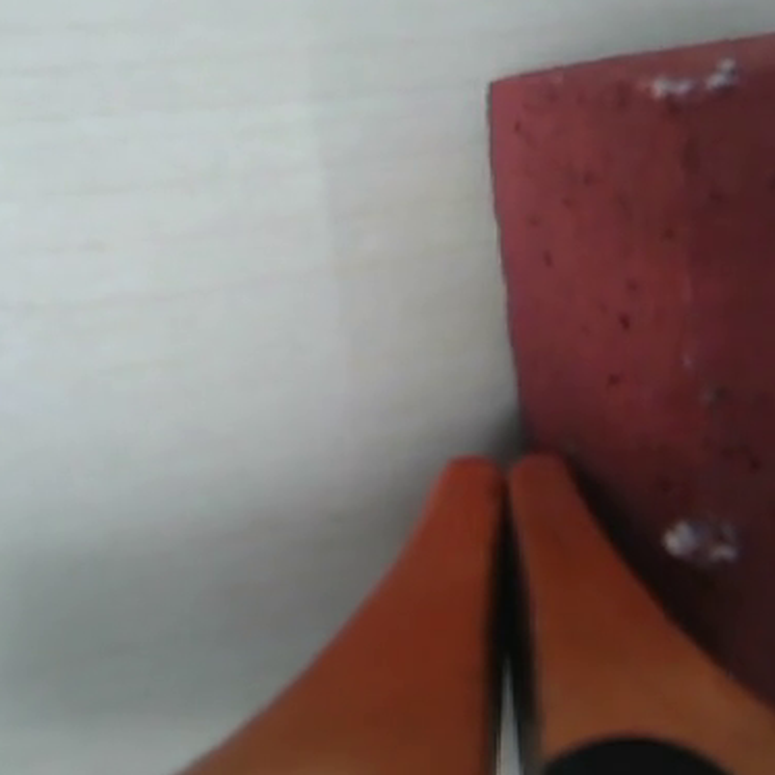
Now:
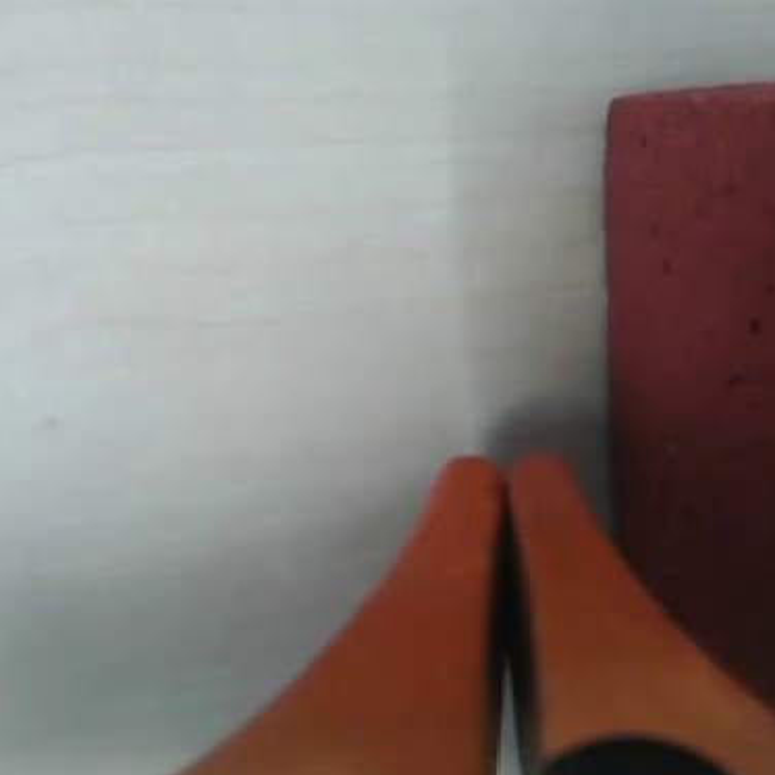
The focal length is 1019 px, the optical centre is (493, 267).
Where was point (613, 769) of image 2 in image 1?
on the gripper
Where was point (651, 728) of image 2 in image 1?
on the gripper
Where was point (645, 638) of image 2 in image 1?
on the gripper
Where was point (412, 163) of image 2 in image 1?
[272, 141]
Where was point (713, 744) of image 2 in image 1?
on the gripper
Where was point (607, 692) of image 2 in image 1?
on the gripper
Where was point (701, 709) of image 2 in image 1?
on the gripper
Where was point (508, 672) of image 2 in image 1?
on the gripper
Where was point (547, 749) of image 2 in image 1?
on the gripper
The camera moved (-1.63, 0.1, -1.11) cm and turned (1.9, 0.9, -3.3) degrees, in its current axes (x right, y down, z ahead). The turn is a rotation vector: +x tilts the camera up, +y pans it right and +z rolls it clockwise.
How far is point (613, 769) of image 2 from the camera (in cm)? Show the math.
Same point in image 1: it moves with the camera, so can't triangulate
Depth by eye ~ 6.1 cm
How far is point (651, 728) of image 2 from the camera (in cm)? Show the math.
Same point in image 1: it moves with the camera, so can't triangulate
Depth by eye ~ 6.6 cm
